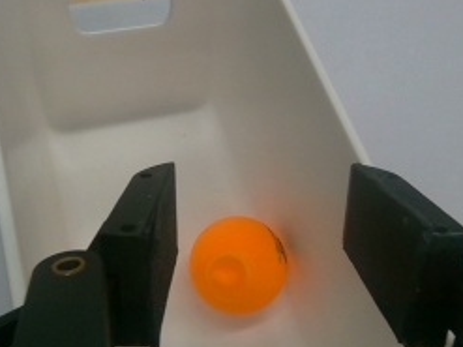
**Question:** I need the width of the orange ping-pong ball at [238, 263]. Tell me briefly.
**Answer:** Around 40 mm, I'd say.

**Question:** From the camera's point of view, which is nearer: the orange ping-pong ball at [238, 263] or the white bin at [197, 92]? Tell me briefly.
**Answer:** The orange ping-pong ball, I think.

